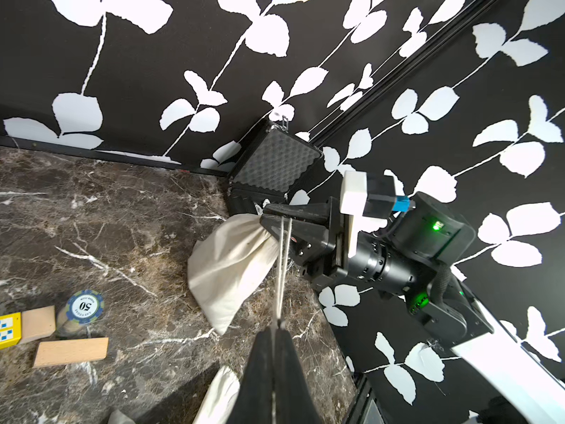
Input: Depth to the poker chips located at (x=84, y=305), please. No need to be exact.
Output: 0.29 m.
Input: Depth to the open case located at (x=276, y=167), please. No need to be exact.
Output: 0.76 m.
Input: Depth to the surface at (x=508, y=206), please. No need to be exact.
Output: 0.62 m.
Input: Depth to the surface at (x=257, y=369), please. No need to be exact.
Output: 0.07 m.
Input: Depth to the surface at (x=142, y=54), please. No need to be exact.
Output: 0.37 m.
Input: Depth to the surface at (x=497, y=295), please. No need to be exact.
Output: 0.64 m.
